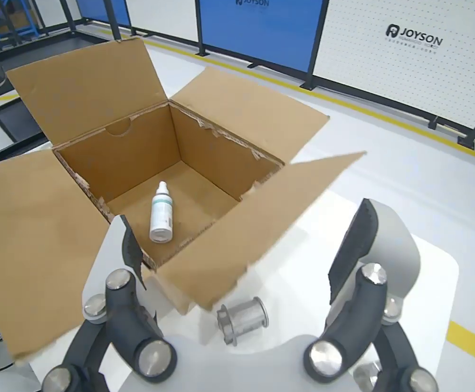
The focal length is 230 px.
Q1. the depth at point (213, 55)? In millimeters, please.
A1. Estimated at 2800mm.

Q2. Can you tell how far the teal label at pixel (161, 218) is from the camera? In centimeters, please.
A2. Close to 41.4cm.

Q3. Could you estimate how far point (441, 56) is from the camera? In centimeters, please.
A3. I'd estimate 150.3cm.

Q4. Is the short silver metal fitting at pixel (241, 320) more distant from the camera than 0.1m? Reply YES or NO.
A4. YES

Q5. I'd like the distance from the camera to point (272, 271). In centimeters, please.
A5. Point (272, 271) sits about 40.5cm away.

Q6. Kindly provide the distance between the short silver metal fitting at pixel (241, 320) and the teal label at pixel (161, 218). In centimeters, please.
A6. About 21.4cm, straight-line.

